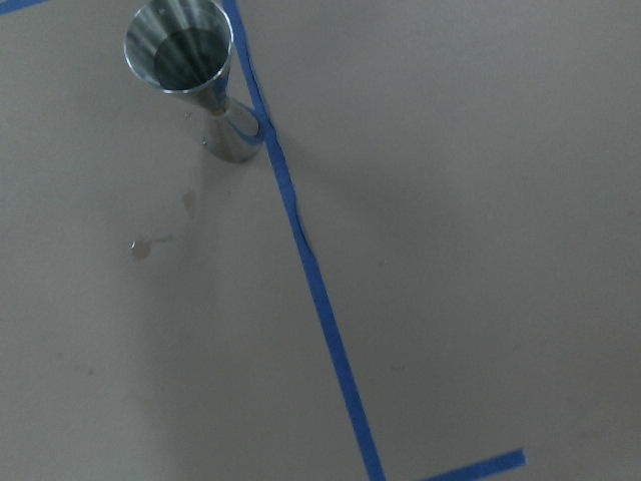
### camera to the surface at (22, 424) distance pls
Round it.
about 30 centimeters

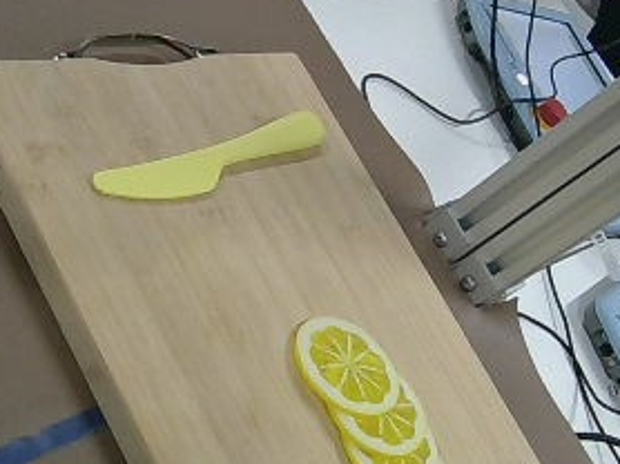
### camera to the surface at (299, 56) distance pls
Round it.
about 66 centimeters

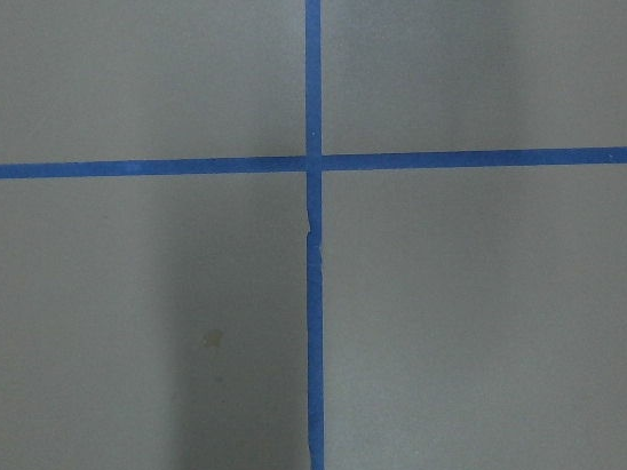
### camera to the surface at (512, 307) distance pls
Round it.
about 33 centimeters

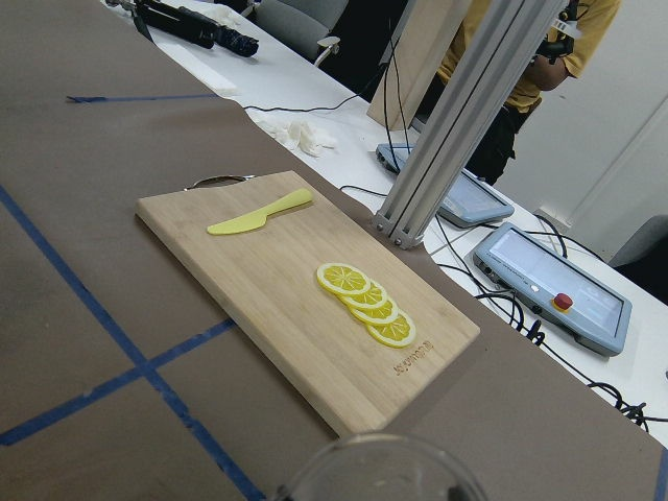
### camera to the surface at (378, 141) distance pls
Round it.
about 121 centimeters

